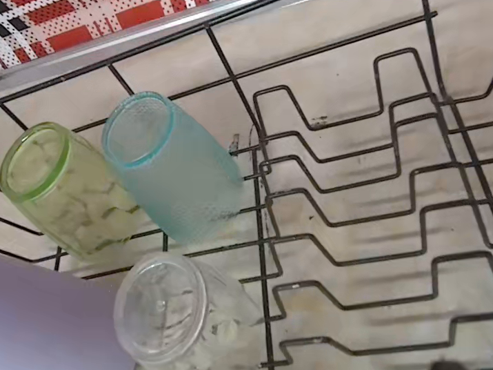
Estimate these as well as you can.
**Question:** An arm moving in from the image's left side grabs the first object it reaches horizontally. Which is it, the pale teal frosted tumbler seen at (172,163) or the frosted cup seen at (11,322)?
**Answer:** The frosted cup

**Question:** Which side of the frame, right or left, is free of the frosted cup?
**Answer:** Right

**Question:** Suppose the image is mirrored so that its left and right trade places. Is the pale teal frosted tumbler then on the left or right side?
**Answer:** Right

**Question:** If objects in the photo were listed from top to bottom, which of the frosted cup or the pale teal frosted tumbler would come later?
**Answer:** The frosted cup

